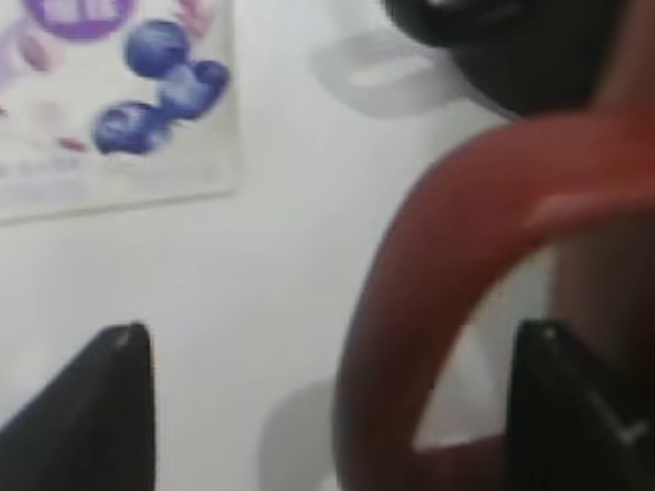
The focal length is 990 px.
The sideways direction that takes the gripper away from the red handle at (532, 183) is left.
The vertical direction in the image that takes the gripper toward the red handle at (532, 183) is up.
